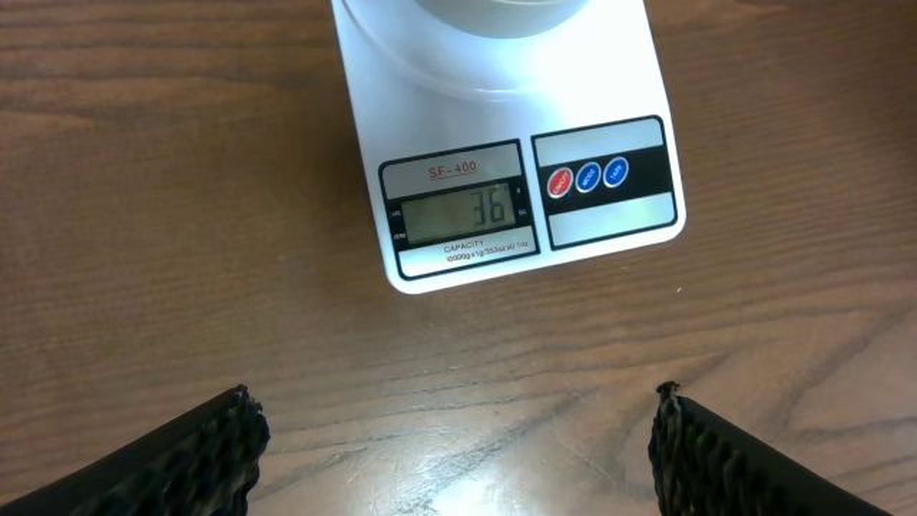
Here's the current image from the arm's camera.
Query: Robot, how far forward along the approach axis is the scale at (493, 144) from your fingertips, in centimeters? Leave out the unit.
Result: 14.9
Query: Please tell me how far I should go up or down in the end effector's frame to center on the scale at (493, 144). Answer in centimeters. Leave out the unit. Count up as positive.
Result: 2.4
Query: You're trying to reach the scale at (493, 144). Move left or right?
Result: right
